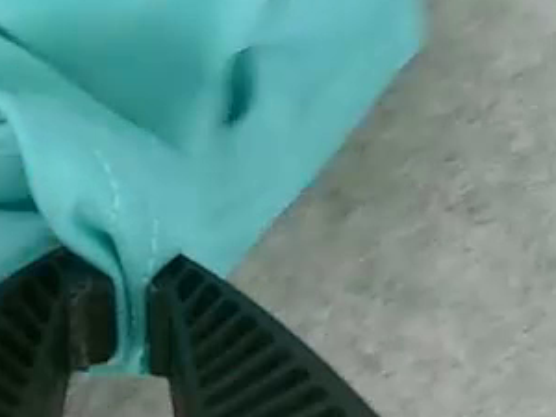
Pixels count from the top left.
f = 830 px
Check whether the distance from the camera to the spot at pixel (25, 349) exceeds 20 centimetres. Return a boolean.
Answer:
False
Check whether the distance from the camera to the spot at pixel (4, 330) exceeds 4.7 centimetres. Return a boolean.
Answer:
True
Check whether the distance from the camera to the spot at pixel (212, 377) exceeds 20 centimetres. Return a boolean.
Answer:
False
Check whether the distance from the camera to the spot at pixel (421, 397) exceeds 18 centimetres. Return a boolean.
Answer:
True
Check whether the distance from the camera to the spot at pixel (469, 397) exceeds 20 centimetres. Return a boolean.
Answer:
True
